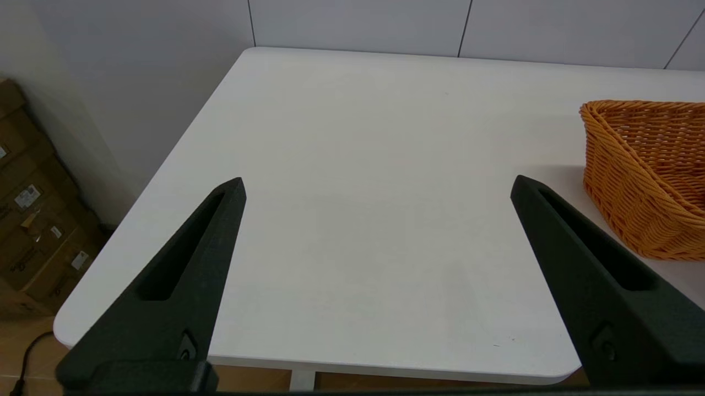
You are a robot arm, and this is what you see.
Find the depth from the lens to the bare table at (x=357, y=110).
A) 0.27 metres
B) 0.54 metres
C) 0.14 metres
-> B
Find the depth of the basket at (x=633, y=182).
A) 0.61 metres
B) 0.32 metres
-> B
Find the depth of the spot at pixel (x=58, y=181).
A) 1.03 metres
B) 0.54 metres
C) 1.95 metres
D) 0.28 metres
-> A
